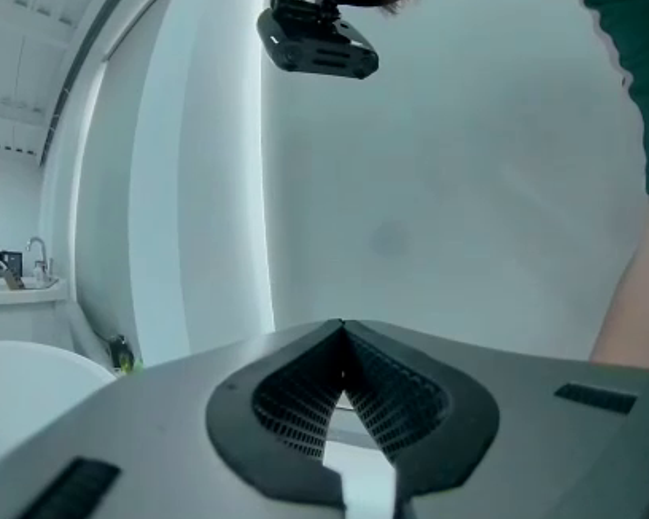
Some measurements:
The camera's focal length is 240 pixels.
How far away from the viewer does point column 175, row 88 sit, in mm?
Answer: 315 mm
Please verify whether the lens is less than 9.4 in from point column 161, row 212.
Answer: No
